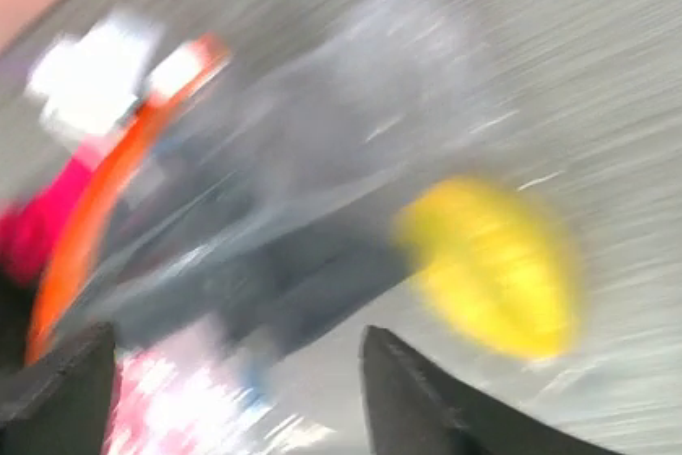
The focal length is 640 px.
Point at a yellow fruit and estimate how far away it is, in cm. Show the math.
Position in the image: (497, 272)
Edge pixels: (433, 186), (560, 351)
Apparent size = sqrt((560 - 433)**2 + (351 - 186)**2) = 208 px
Actual size ~ 10.2 cm
Distance = focal length * actual size / apparent size = 640 * 10.2 / 208 = 31.4 cm
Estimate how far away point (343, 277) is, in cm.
29.0
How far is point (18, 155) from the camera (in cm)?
52.1
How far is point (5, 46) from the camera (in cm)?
49.4
